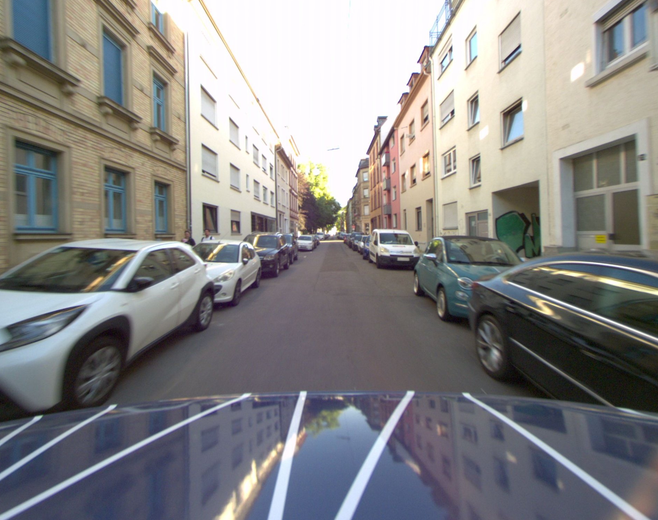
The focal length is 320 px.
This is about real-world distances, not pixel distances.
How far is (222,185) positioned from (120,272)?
13.7 meters

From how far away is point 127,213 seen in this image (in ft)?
28.4

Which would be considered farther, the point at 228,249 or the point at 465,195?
the point at 465,195

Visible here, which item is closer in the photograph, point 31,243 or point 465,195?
point 31,243

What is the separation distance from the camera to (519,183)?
35.2 feet

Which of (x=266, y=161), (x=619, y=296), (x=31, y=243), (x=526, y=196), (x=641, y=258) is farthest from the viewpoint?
(x=266, y=161)

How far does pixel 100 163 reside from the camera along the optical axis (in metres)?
7.40

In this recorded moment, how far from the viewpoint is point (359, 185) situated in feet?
234

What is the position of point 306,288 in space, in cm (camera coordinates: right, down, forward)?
(-74, 86, 981)

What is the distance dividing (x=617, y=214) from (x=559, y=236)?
1462 millimetres

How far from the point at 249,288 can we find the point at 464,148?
39.2ft

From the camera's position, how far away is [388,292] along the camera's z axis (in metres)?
9.15

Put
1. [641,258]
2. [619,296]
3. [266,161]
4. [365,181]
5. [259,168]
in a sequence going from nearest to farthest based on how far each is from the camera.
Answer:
[619,296] < [641,258] < [259,168] < [266,161] < [365,181]

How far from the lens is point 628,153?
726cm

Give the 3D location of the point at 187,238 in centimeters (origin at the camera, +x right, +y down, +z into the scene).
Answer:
(-490, -76, 1052)

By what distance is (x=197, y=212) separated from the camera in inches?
520

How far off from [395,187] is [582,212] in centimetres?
2425

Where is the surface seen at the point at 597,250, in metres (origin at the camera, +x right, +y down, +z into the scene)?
(6.57, -0.27, 8.41)

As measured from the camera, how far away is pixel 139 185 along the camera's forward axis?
909cm

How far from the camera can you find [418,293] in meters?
8.08

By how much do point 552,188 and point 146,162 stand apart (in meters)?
12.0

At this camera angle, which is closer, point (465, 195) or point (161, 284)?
point (161, 284)

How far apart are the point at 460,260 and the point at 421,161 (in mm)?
15679
